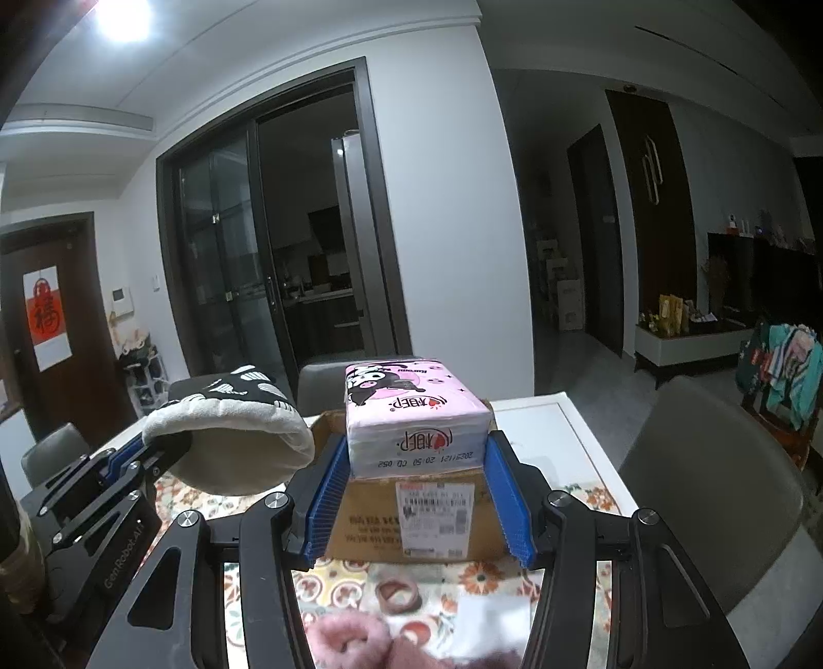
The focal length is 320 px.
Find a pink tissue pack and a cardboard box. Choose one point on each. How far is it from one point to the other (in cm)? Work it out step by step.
Pink tissue pack: at (412, 419), depth ≈ 10.5 cm
Cardboard box: at (367, 526), depth ≈ 30.1 cm
Gap across the image ≈ 17.0 cm
Depth gap = 30.1 − 10.5 = 19.6 cm
Distance = √(gap across the image² + depth gap²) = √(17.0² + 19.6²) = 25.9 cm
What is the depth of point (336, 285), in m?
3.729
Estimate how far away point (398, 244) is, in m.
1.375
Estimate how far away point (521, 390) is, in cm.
154.0
